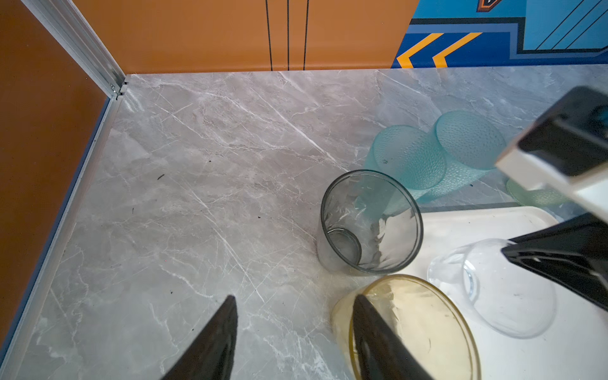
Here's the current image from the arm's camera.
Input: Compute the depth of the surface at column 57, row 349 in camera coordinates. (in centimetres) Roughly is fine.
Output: About 25 centimetres.
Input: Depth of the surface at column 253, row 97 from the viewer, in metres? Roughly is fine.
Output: It's about 0.42 metres away.
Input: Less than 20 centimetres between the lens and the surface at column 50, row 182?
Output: No.
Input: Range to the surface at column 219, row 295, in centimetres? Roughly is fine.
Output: 27 centimetres.
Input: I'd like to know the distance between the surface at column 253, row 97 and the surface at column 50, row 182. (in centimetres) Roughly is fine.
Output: roughly 34 centimetres
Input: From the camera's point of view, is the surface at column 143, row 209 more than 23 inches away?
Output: No.
